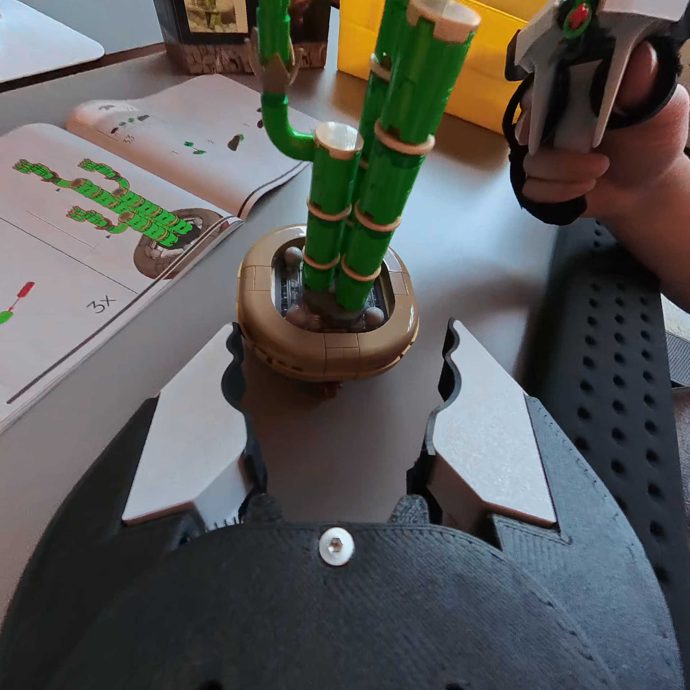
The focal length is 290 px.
Between the open instruction booklet located at column 112, row 209 and the rounded tan pot located at column 328, row 347, the one closer to the camera is the rounded tan pot.
The dark box located at column 209, row 33 sits 311 millimetres from the camera.
The surface at column 146, row 25 has a depth from the camera of 366 millimetres.
The range from the camera to the surface at column 655, row 469 is 171 millimetres.
